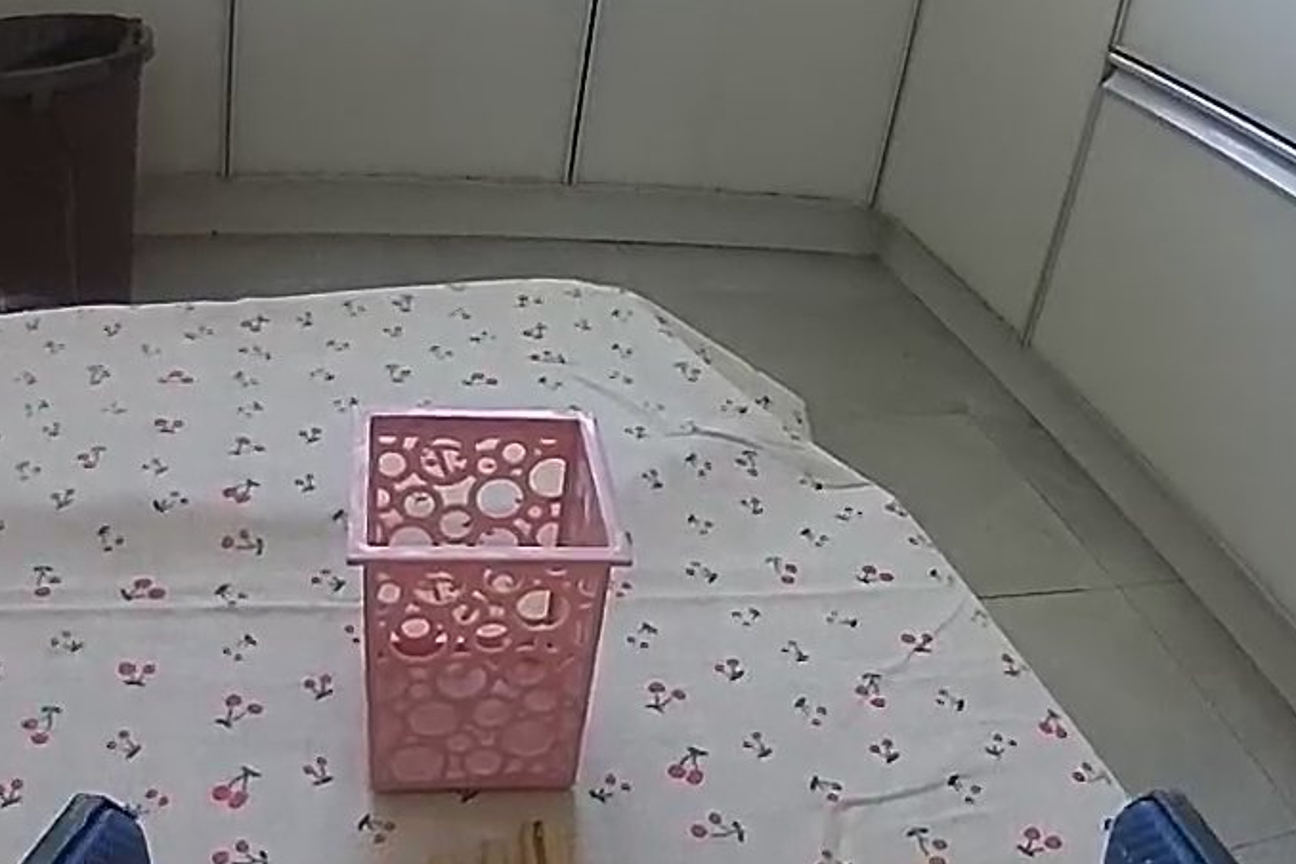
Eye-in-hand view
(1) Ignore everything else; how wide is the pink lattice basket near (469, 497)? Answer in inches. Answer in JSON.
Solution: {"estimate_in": 2.7}
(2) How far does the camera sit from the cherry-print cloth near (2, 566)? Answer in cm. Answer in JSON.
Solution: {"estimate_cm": 41.8}
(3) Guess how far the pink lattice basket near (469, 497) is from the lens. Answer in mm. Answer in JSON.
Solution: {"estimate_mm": 383}
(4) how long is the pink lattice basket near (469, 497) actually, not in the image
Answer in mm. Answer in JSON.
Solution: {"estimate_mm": 121}
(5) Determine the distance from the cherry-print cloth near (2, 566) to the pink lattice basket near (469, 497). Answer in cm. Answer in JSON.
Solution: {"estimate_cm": 20.0}
